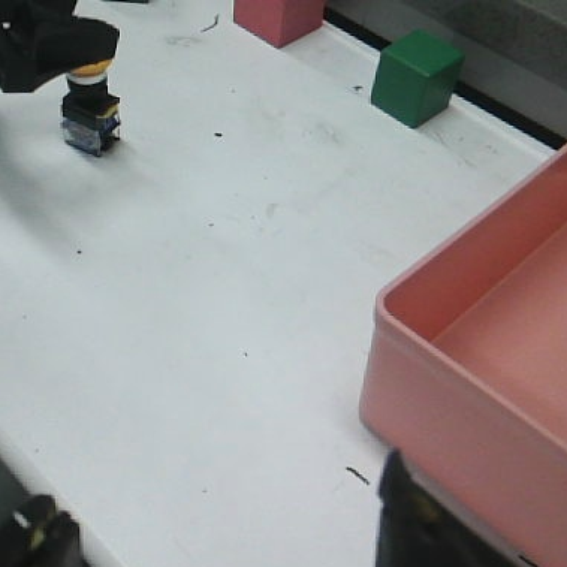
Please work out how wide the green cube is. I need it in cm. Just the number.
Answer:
6.4
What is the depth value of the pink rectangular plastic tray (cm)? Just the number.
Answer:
45.7
